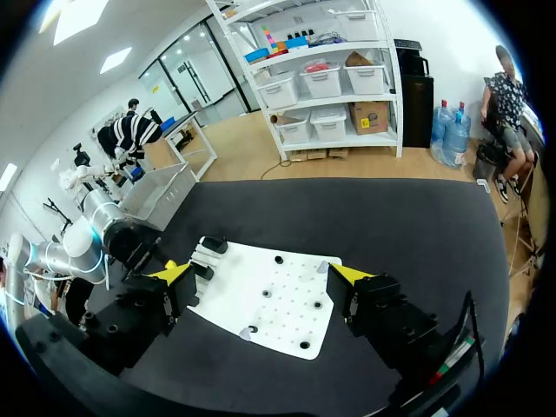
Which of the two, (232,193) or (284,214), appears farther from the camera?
(232,193)

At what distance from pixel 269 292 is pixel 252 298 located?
0.115 ft

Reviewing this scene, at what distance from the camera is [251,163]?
202.9cm

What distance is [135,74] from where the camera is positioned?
2678 millimetres

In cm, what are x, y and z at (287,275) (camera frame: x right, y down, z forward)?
(3.2, 11.3, 26.8)

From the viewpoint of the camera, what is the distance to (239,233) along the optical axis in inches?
14.79

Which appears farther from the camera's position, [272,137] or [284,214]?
[272,137]

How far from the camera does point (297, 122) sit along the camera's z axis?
1.50 m

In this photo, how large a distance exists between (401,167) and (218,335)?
64.04 inches

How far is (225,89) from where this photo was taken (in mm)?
3131

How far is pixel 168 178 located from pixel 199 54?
348.4cm

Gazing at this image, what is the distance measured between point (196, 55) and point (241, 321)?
407.0 cm

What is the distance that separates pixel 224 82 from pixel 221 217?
11.869 ft

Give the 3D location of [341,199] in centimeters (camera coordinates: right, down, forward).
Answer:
(14.4, -0.7, 33.5)

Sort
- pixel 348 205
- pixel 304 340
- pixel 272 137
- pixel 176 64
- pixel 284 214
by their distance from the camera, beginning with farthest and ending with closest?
pixel 176 64
pixel 272 137
pixel 284 214
pixel 348 205
pixel 304 340

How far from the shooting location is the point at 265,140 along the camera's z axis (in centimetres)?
230.3

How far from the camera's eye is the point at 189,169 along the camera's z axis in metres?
0.57

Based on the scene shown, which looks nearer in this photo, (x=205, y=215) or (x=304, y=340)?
(x=304, y=340)

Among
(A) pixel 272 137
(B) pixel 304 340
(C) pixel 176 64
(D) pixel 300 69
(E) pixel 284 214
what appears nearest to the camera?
(B) pixel 304 340

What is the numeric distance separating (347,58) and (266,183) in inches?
54.31

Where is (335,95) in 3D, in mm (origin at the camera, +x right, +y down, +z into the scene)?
(508, -801, 1129)

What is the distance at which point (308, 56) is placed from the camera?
4.041ft

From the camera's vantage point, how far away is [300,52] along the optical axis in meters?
0.95
